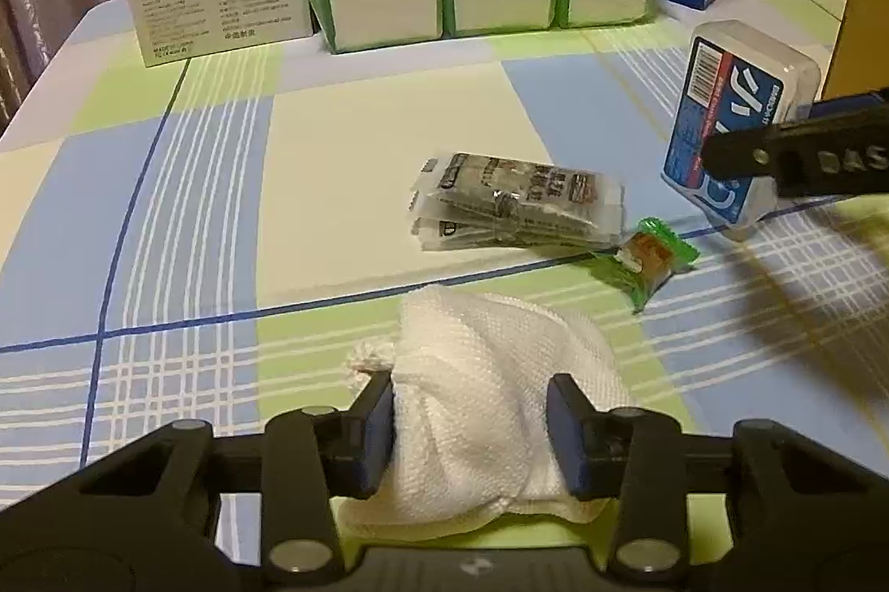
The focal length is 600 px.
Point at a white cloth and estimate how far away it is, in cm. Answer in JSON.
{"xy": [471, 360], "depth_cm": 13.6}
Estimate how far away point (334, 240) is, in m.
0.259
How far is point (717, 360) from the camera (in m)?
0.213
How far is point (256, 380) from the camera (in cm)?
20.6
